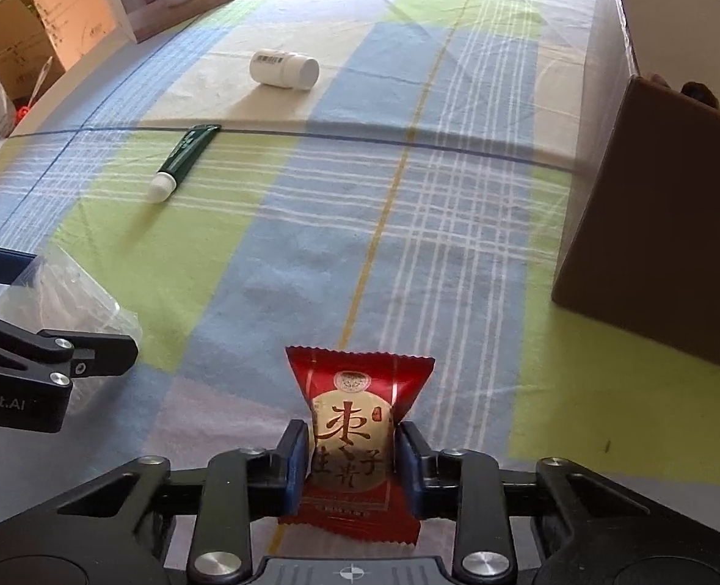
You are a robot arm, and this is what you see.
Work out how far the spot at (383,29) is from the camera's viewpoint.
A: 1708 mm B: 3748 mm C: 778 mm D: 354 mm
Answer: D: 354 mm
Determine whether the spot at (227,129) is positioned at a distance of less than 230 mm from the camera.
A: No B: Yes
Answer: A: No
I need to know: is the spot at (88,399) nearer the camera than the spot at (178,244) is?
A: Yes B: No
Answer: A: Yes
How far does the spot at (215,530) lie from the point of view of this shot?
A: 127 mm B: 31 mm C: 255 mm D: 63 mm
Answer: D: 63 mm
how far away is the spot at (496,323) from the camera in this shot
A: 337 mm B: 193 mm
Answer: B: 193 mm
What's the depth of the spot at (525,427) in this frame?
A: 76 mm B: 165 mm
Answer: B: 165 mm
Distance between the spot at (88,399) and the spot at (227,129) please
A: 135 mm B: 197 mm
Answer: B: 197 mm
